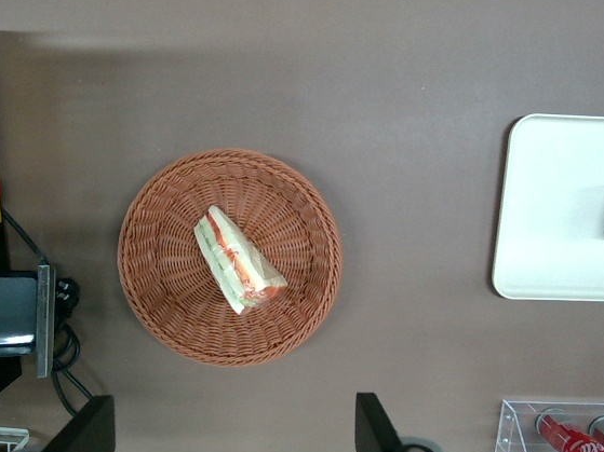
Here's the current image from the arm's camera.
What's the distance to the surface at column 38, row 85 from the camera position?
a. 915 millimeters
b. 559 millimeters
b
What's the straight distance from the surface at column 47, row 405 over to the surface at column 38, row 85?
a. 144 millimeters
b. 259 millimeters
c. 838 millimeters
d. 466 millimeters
d
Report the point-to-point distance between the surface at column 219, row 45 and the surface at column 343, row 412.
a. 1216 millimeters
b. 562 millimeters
b
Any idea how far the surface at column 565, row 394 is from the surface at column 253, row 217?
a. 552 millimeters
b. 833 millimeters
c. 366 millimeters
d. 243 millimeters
a
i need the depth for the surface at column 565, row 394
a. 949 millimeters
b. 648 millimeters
b
